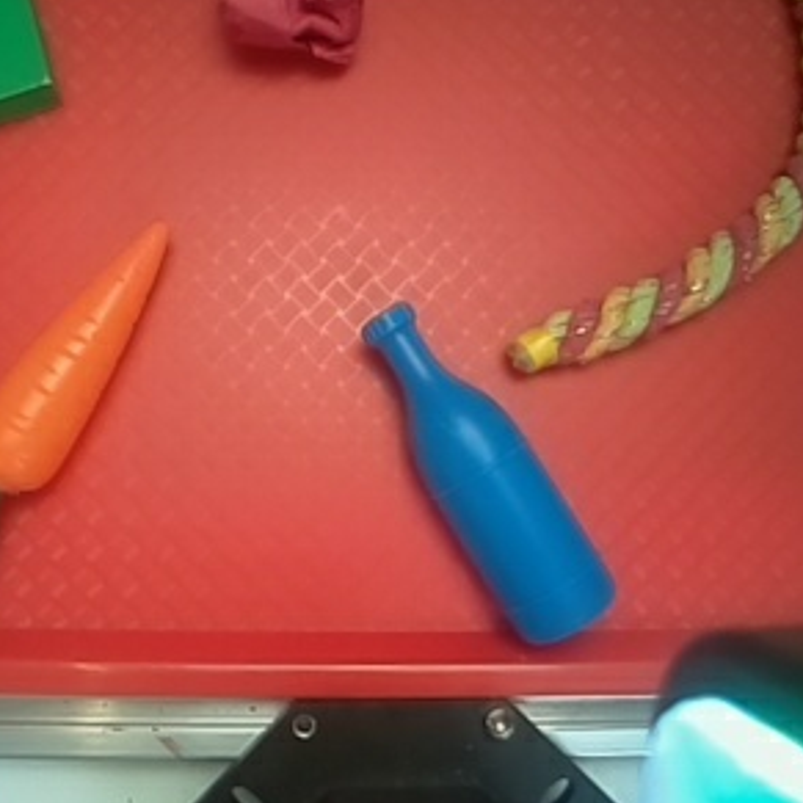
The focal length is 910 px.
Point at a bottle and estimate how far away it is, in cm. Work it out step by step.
Location: (495, 495)
Edges: (381, 313), (581, 634)
Size in the image = sqrt((581 - 381)^2 + (634 - 313)^2) = 378 px
Actual size ≈ 12.2 cm
Distance = focal length * actual size / size in the image = 910 * 12.2 / 378 = 29.4 cm
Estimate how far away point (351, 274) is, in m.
0.32
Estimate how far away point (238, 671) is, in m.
0.29
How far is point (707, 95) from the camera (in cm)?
32.7
